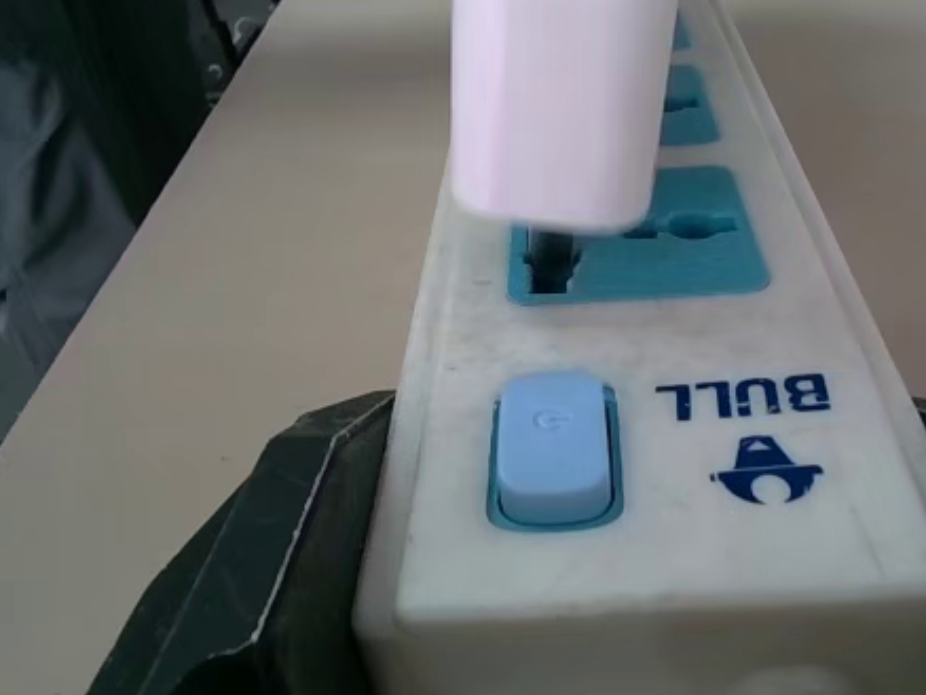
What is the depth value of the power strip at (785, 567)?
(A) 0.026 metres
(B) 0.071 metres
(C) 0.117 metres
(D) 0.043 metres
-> (B)
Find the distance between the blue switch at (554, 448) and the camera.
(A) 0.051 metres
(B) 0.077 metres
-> (B)
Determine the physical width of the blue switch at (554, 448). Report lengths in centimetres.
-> 1.1 centimetres.
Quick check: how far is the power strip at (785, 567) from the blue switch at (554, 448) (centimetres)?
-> 2.3 centimetres.
